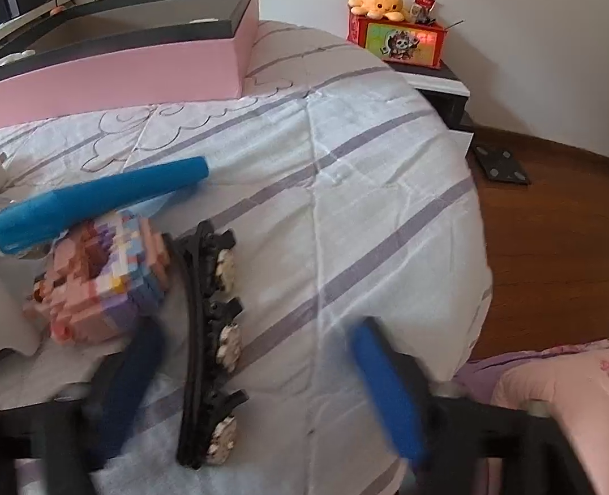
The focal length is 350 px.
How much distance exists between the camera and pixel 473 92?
53.28 inches

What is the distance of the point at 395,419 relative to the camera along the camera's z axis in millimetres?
79

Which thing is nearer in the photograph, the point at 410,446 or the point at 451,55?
the point at 410,446

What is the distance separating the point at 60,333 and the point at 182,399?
48 mm

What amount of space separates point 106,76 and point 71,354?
7.92 inches

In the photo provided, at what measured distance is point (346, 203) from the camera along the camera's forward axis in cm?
16.1

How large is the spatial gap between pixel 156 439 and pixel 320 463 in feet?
0.167

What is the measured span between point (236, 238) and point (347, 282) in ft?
0.162

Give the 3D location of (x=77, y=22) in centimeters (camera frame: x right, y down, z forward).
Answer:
(-30.1, -31.3, 33.0)

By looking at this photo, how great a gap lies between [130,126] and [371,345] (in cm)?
20.3

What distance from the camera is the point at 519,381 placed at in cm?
31.6

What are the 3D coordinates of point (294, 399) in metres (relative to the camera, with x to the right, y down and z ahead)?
(-0.002, 0.049, 0.104)

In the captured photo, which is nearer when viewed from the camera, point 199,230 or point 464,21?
point 199,230

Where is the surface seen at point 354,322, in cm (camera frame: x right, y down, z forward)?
(1.8, 2.7, 12.3)

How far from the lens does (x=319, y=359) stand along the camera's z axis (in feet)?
0.372

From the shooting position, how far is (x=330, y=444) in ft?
0.315

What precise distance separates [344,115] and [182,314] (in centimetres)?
16.0

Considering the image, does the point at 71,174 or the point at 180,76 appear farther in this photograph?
the point at 180,76

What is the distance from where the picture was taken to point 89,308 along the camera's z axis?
0.099 m

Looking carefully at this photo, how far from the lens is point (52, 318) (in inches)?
3.76

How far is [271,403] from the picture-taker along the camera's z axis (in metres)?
0.103

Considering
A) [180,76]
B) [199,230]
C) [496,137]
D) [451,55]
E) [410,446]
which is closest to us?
[410,446]

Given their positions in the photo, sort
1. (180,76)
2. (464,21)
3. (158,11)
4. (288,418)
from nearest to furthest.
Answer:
(288,418) → (180,76) → (158,11) → (464,21)
